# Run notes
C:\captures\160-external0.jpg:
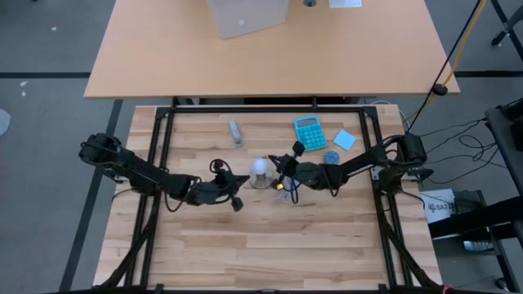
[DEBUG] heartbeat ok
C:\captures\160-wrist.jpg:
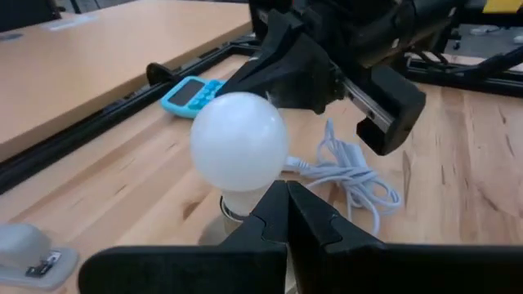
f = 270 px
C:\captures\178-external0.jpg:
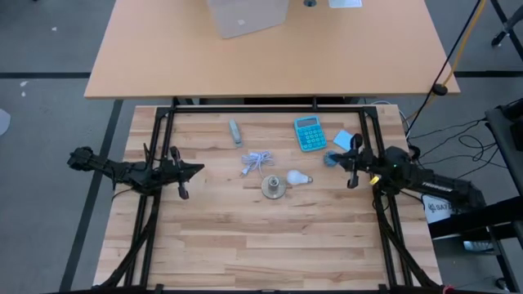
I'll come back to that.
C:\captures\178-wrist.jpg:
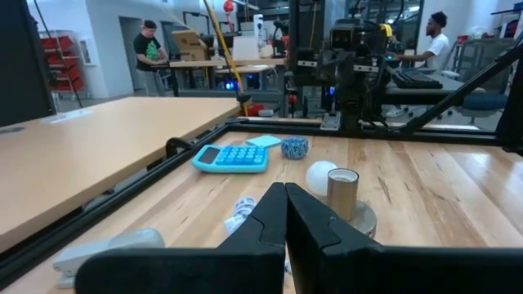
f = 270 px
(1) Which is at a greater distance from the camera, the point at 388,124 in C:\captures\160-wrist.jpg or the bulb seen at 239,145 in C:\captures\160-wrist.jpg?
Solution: The point at 388,124 in C:\captures\160-wrist.jpg is further.
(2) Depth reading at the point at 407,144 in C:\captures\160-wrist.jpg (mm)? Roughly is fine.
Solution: Approximately 354mm.
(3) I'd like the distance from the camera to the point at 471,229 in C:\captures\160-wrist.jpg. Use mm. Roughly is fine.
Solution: 247mm.
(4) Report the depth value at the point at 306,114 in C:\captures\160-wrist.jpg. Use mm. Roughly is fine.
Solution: Estimated at 426mm.
